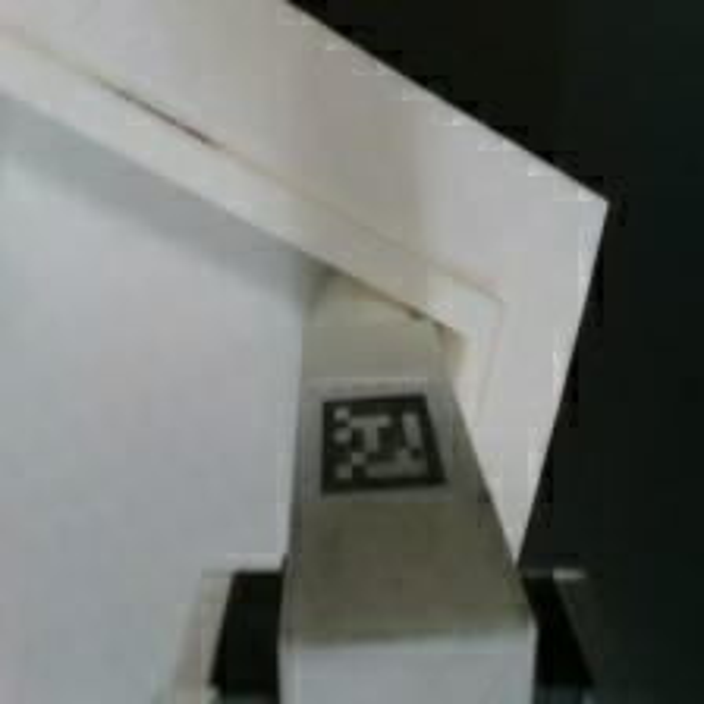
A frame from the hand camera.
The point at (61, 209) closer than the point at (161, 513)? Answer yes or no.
Yes.
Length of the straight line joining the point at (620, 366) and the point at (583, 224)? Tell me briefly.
About 5.2 centimeters, straight-line.
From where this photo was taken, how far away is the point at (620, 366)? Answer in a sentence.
It's 16.2 centimeters away.
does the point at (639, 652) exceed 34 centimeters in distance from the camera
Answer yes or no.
No.
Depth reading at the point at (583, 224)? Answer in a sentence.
It's 12.4 centimeters away.
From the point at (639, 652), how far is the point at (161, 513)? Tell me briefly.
approx 17.3 centimeters
